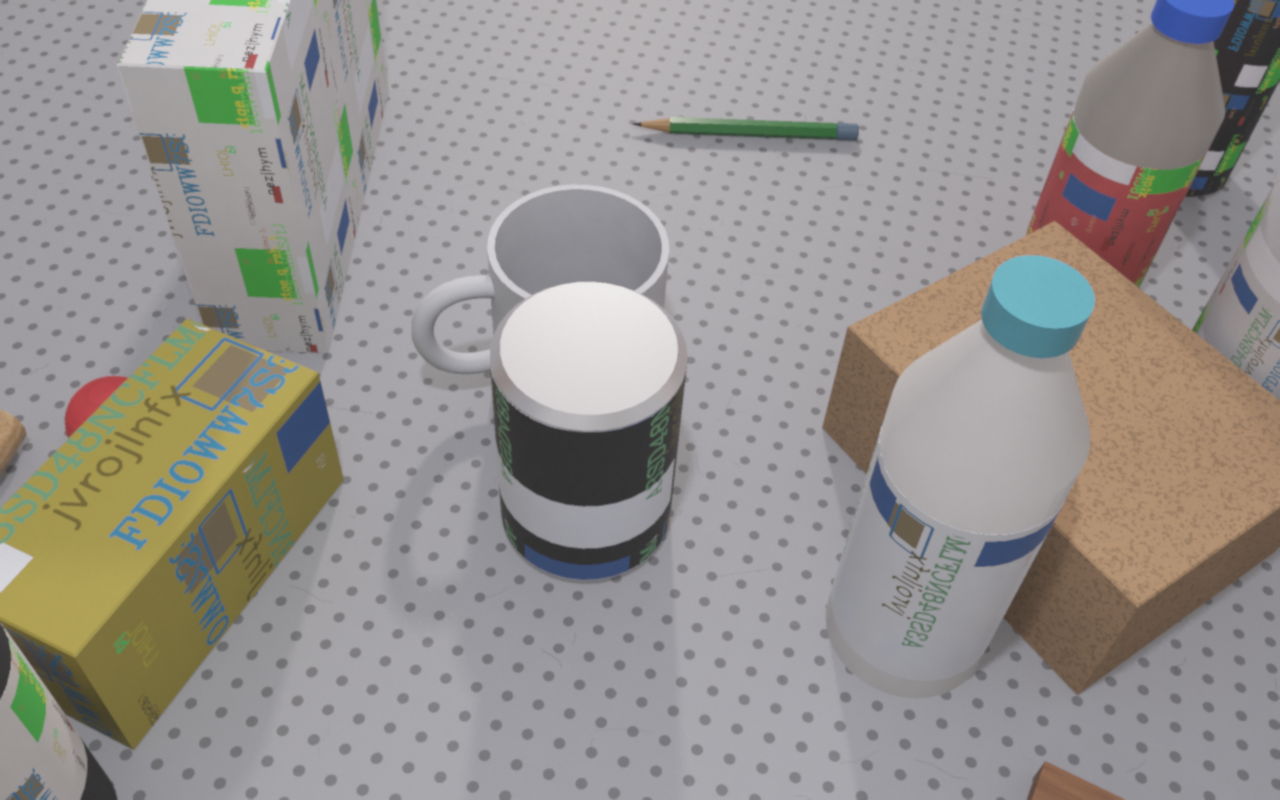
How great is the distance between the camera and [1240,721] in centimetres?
50.1

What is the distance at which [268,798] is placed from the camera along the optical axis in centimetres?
46.4

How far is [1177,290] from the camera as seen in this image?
65.6cm

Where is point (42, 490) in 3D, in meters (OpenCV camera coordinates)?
(-0.218, 0.033, 0.457)

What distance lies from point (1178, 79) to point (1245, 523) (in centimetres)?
19.6

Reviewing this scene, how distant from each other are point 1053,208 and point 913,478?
10.15 inches

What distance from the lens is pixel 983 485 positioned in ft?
1.291

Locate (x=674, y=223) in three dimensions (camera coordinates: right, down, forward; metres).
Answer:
(0.018, -0.095, 0.672)

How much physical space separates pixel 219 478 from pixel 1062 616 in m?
0.327

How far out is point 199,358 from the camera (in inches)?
19.68

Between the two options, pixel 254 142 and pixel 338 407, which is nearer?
pixel 254 142

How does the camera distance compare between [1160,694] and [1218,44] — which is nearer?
[1160,694]

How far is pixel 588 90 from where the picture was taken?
742 millimetres

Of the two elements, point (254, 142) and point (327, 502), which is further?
point (327, 502)

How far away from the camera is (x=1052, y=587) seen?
0.488 m

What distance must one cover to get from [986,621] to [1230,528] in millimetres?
102

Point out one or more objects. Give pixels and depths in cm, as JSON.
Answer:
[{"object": "bottle", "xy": [1138, 137], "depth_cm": 55.2}]

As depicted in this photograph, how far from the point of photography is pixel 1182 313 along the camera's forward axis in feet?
2.119
